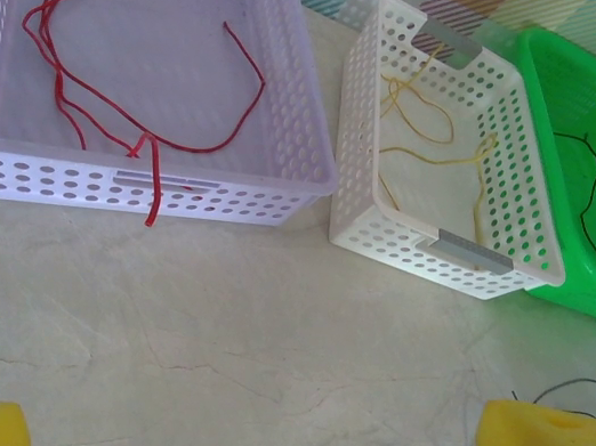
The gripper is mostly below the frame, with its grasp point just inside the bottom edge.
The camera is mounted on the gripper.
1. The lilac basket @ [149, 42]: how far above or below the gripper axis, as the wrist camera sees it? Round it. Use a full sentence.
In the tool frame, the up-or-down offset from the tool line to the lilac basket @ [149, 42] is 7 cm up.
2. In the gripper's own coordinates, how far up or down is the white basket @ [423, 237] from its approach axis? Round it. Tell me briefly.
It's 8 cm down.
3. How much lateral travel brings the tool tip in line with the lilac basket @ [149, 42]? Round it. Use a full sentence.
Laterally, the lilac basket @ [149, 42] lies away from the gripper tips by 10 cm left.
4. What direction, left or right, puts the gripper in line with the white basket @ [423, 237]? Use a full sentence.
In the photo, the white basket @ [423, 237] is found to the right of the gripper.
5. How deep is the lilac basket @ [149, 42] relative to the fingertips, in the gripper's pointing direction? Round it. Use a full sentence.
The forward offset of the lilac basket @ [149, 42] from the gripper's fingertips along the gripper's axis is 41 cm.
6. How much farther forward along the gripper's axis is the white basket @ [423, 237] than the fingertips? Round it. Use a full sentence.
To be level with the white basket @ [423, 237], the gripper must still advance 27 cm.
